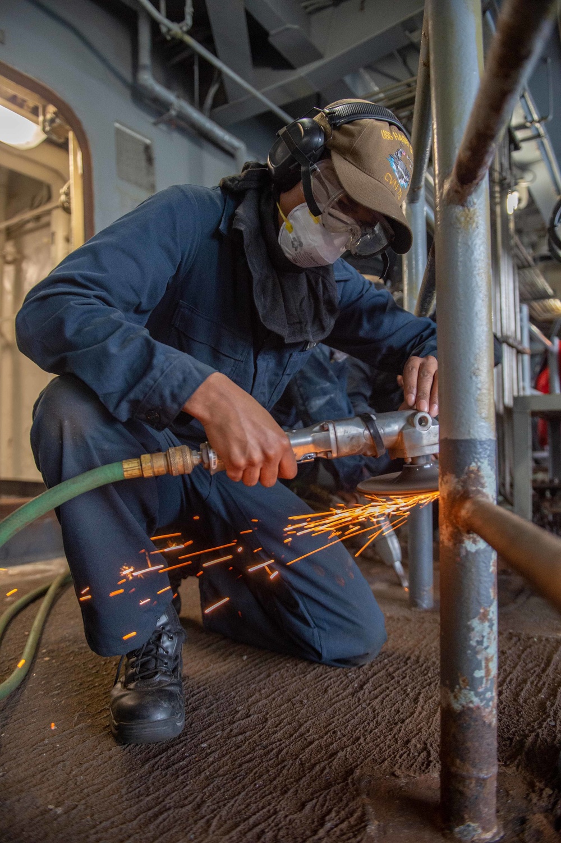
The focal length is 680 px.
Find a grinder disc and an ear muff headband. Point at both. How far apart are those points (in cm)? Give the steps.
Grinder disc: at (403, 481), depth ≈ 99.1 cm
Ear muff headband: at (314, 142), depth ≈ 106.7 cm
Difference in the image plane ≈ 54.3 cm
Depth difference = 106.7 - 99.1 = 7.6 cm
Total distance = sqrt(difference in the image plane^2 + depth difference^2) = sqrt(54.3^2 + 7.6^2) = 54.8 cm
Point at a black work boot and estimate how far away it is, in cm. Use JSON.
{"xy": [152, 688], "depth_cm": 97.3}
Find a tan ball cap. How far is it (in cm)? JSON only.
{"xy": [373, 167], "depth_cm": 104.6}
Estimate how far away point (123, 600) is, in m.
0.960
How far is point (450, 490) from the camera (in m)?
0.731
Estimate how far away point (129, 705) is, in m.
0.945
